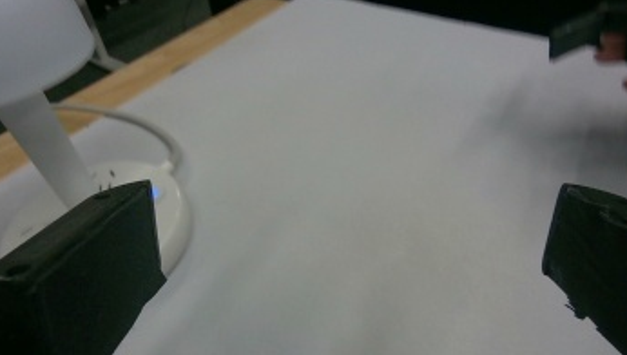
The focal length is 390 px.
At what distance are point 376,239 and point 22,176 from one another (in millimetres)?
300

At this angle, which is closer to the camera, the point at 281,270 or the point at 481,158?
the point at 281,270

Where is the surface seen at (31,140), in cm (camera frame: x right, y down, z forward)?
(-14.6, -1.9, 20.0)

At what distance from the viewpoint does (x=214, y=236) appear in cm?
28.2

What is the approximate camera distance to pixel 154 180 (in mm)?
284

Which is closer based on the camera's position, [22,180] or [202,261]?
[202,261]

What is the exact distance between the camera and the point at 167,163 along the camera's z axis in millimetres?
308

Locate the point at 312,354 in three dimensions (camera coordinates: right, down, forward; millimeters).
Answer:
(-1, 101, 222)

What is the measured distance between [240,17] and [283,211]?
0.42m

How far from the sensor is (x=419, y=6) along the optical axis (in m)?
0.90

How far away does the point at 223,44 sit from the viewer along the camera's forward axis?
19.77 inches

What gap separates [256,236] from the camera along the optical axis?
11.09 inches

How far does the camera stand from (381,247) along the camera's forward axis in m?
0.27

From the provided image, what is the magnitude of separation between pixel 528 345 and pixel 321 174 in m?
0.18

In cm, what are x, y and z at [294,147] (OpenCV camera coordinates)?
(-1.7, -2.7, 35.2)

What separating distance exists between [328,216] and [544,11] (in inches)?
28.02

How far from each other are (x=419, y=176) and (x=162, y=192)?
20.0cm

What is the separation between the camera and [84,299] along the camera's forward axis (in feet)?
0.22

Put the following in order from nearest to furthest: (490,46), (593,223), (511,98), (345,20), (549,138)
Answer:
(593,223), (549,138), (511,98), (490,46), (345,20)

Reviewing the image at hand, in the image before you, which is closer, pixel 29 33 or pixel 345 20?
pixel 29 33

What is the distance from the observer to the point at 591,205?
74 millimetres

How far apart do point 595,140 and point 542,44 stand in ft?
0.64

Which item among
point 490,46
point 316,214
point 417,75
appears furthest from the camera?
point 490,46
